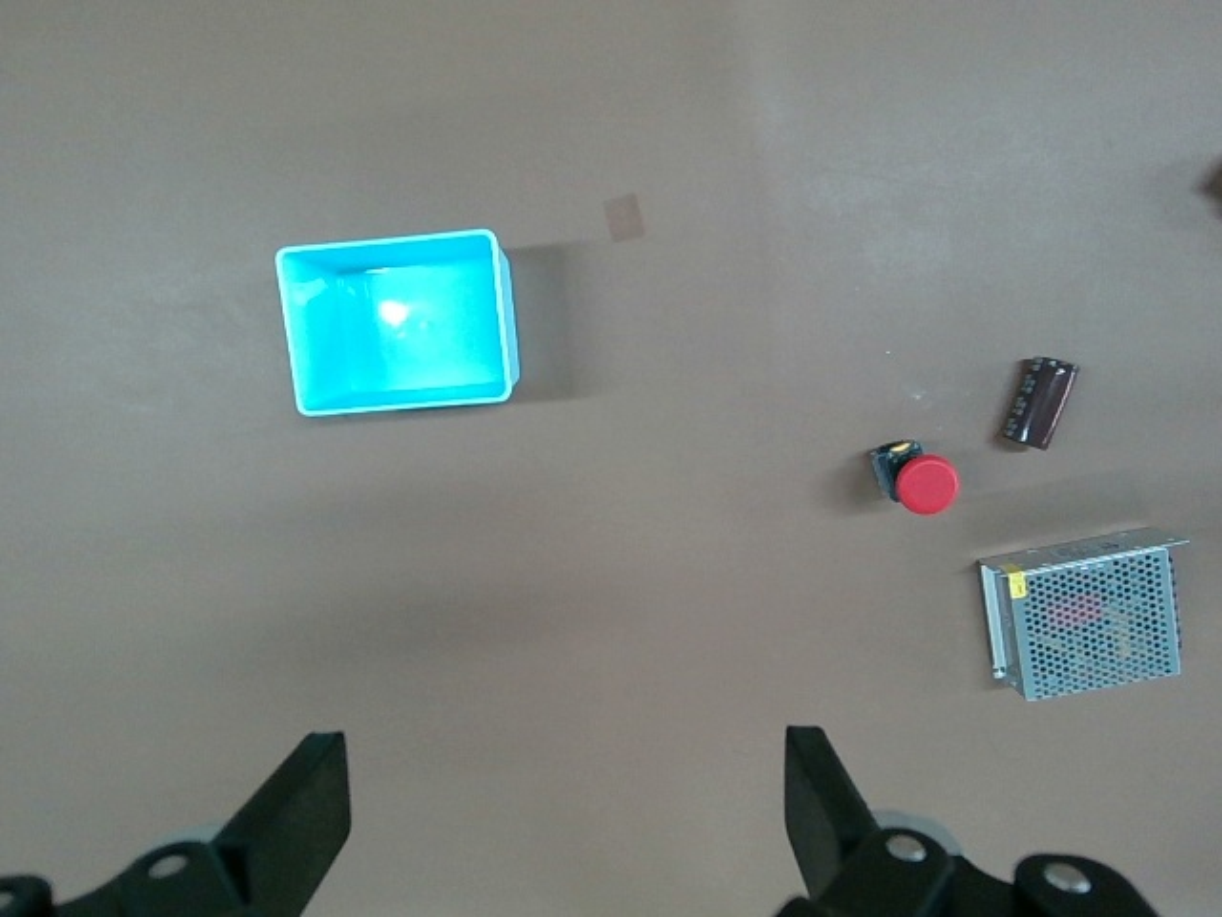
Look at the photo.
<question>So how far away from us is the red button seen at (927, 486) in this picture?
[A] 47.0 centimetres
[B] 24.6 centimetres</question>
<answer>A</answer>
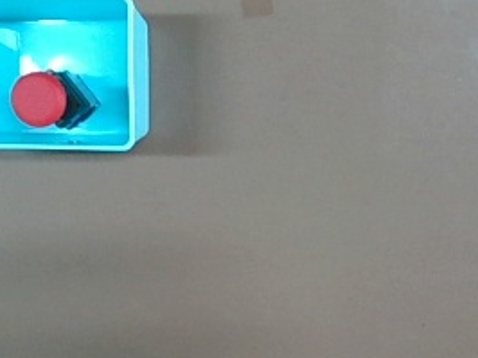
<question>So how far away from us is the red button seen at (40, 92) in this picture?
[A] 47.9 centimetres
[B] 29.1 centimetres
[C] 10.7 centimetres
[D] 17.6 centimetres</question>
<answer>A</answer>
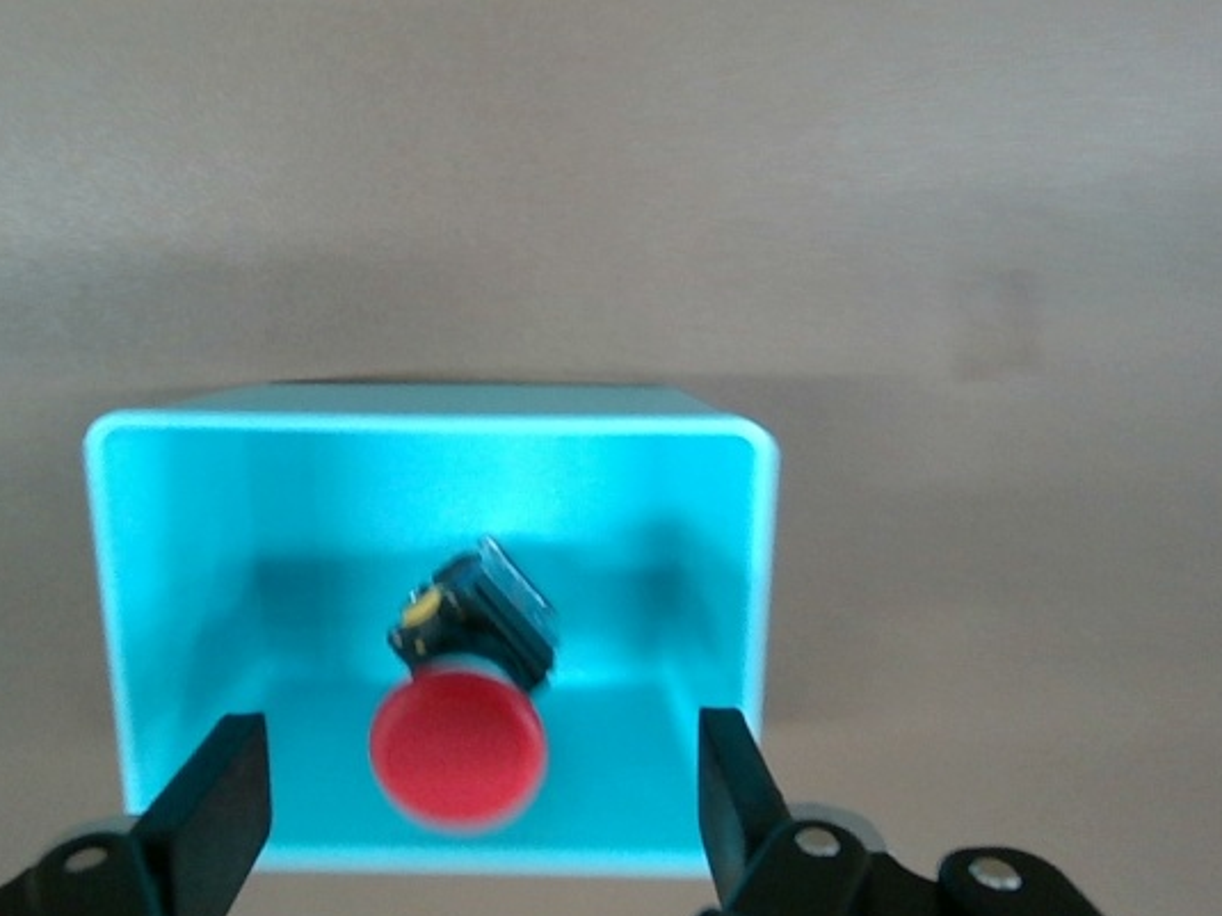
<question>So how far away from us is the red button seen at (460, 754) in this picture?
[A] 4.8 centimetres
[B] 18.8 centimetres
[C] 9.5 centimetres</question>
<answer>B</answer>
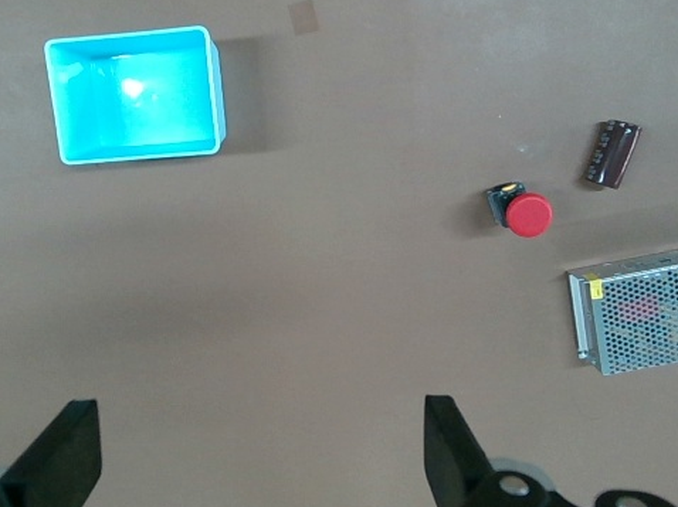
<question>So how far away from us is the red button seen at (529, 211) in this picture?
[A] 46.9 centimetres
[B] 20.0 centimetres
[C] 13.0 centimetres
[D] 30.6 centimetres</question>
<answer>A</answer>
